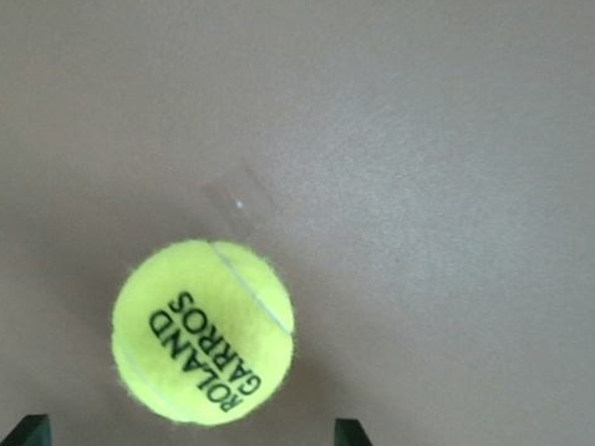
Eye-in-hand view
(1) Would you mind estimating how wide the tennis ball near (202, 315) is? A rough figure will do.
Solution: Around 6 cm across.
